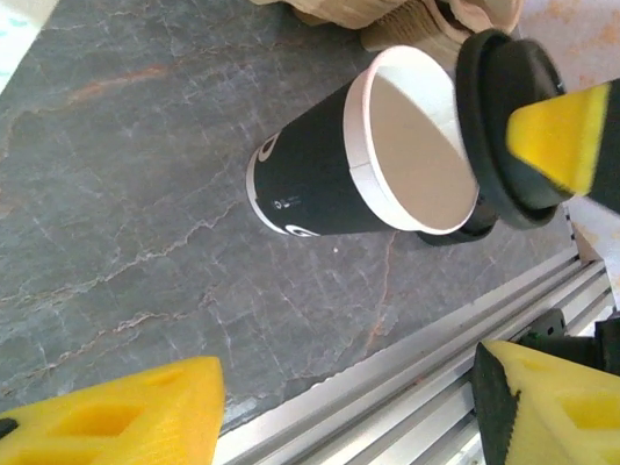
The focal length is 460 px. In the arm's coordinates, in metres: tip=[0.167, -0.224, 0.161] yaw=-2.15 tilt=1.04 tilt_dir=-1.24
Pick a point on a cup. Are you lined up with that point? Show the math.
Cup: at (374, 161)
Spot straight below the gripper: (95, 352)
Error right in the picture ≈ 0.059 m
Error up in the picture ≈ 0.073 m
Picture right, in the arm's axes = (cos(yaw), sin(yaw)) = (cos(-2.15), sin(-2.15)) = (-0.547, -0.837)
Picture up, in the arm's axes = (-sin(yaw), cos(yaw)) = (0.837, -0.547)
Move = error right × picture right + error up × picture up = 0.059 × (-0.547, -0.837) + 0.073 × (0.837, -0.547) = (0.029, -0.089) m
Target = tip + move = (0.167, -0.224) + (0.029, -0.089) = (0.196, -0.313) m
Distance to move = √(0.029² + (-0.089)²) = 0.094 m
Lined up (within 0.02 m)? 0.094 ≥ 0.02, so no
